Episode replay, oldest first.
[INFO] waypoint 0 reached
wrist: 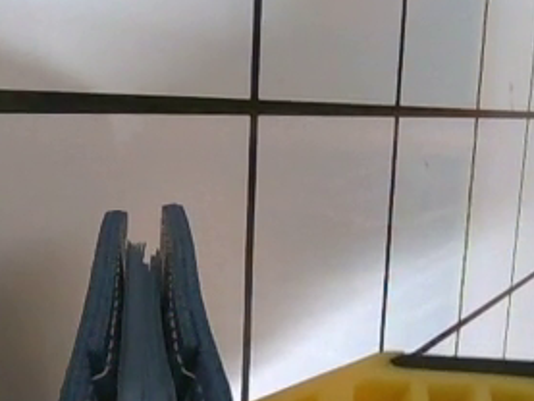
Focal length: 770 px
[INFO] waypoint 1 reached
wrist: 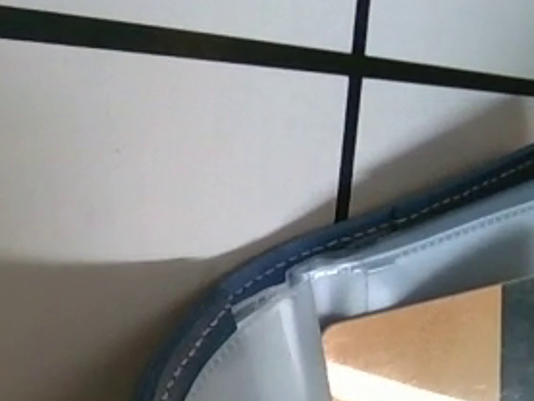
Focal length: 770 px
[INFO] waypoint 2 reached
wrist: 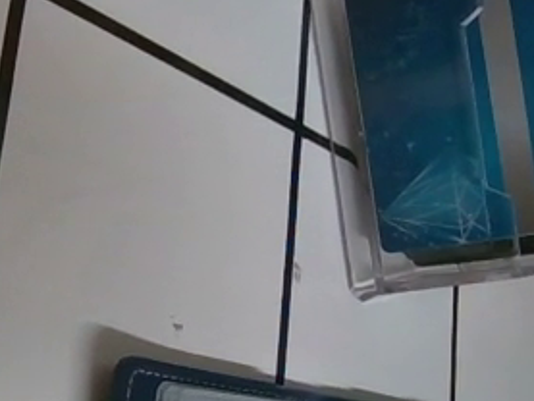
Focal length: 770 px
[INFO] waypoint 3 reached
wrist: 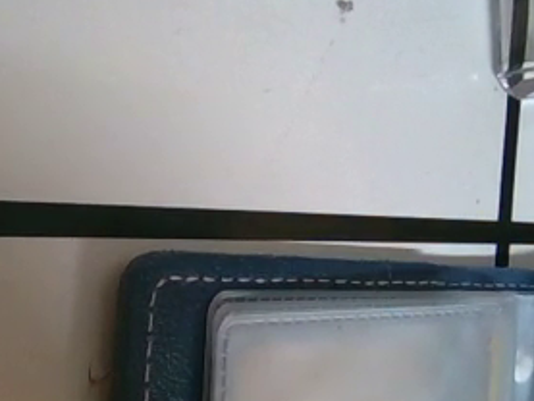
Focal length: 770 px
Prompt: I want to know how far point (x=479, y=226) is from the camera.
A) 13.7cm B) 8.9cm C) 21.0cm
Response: A

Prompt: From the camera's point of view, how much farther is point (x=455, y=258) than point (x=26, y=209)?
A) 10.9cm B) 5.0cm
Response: B

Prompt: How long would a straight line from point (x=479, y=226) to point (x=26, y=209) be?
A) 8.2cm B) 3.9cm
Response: A

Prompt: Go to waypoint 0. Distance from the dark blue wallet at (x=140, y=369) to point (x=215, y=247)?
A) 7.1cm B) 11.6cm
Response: B

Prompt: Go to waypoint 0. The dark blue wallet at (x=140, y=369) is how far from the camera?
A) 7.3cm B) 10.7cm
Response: A

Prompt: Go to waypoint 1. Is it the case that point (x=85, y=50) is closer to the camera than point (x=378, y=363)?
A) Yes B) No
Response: A

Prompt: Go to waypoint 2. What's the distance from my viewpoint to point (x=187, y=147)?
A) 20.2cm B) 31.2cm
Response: A

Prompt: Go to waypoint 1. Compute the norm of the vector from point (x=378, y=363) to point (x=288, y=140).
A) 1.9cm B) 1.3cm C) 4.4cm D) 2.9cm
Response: C

